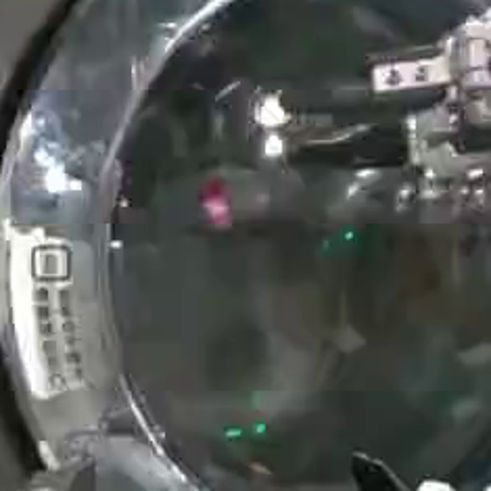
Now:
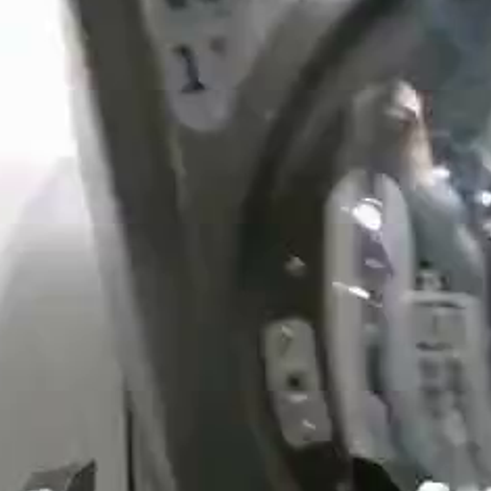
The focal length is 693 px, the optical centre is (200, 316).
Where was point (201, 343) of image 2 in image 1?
out of view
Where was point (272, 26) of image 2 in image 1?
out of view
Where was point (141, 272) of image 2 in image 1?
out of view
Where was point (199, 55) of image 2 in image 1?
out of view
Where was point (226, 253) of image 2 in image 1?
out of view
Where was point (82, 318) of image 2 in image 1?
out of view
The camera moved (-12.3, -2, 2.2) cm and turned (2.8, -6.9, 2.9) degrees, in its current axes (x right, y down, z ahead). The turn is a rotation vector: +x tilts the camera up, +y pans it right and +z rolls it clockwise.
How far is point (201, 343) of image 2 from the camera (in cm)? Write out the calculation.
Same point in image 1: out of view, so can't triangulate
Depth by eye ≈ 46.5 cm
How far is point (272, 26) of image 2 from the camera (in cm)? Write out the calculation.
Same point in image 1: out of view, so can't triangulate
Depth by eye ≈ 46.2 cm
